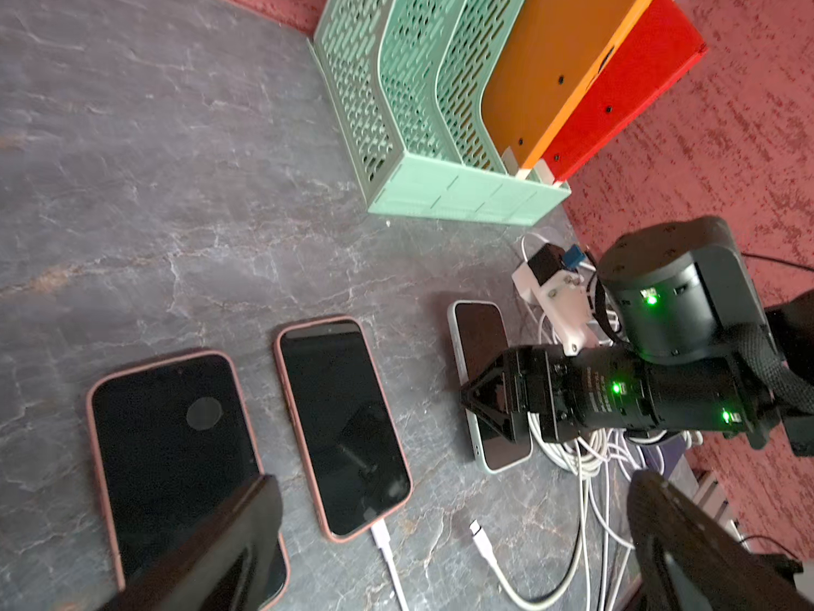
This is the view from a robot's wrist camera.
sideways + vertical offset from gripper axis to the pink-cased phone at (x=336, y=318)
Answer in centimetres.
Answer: left: 10.3, down: 8.4
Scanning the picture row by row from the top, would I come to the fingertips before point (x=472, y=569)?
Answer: yes
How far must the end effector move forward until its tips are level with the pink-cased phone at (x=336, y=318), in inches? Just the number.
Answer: 8.3
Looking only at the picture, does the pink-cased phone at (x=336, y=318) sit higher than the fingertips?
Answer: yes
